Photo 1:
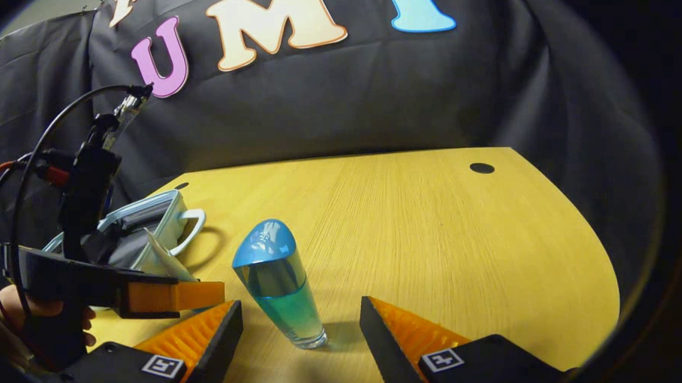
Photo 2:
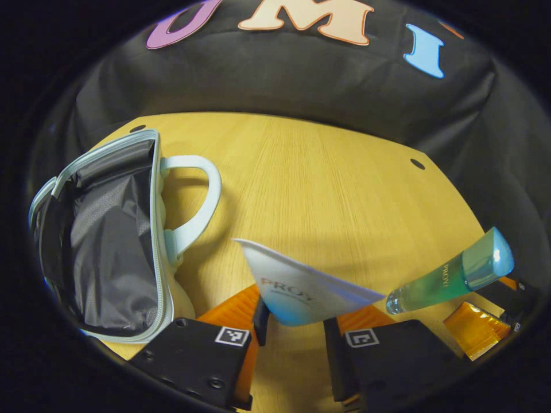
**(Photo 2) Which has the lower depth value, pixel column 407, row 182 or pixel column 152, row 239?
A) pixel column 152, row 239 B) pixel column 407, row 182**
A

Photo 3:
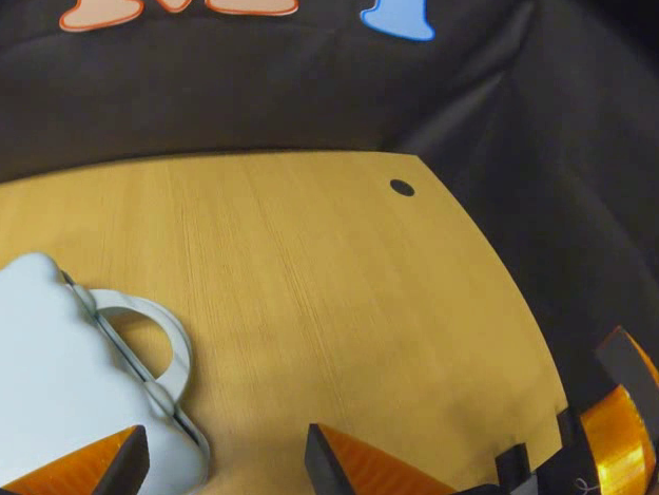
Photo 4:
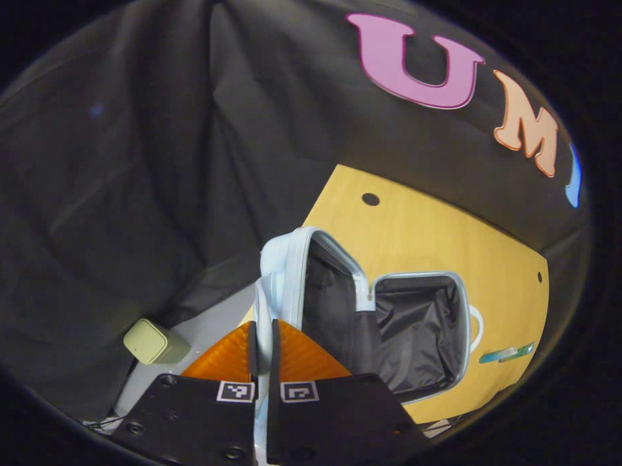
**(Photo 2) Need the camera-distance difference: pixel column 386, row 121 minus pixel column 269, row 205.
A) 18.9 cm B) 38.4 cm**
A

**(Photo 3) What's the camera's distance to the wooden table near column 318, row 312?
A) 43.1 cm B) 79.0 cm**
A

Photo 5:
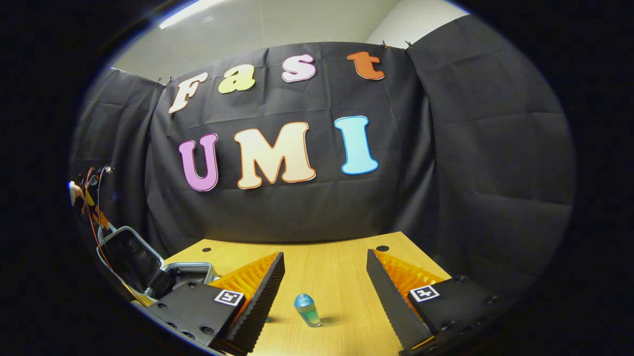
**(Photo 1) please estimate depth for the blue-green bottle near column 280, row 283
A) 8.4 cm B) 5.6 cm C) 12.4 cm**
C

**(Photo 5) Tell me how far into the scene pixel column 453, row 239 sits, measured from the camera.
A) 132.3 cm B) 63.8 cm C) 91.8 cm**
B

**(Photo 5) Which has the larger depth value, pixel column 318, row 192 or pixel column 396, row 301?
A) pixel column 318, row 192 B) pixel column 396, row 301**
A

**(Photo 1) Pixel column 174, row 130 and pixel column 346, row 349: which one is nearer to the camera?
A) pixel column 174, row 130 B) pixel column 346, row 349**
B

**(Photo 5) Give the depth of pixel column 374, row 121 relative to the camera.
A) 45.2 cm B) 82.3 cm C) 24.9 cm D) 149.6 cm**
B

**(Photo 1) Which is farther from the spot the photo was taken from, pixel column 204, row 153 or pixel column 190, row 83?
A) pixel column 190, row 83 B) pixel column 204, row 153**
B

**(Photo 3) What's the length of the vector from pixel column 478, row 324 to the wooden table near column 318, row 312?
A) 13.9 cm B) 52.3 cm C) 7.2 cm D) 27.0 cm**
D

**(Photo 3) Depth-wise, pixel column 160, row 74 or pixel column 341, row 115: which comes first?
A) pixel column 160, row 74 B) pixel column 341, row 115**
A

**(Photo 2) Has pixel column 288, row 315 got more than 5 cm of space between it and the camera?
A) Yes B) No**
A

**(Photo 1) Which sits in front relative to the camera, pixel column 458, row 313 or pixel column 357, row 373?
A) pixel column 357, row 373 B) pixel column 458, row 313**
A

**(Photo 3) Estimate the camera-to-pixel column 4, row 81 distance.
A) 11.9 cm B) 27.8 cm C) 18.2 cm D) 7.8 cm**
B

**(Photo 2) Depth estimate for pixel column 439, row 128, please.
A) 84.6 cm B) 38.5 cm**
B

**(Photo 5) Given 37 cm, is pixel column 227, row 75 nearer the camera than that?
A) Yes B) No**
B

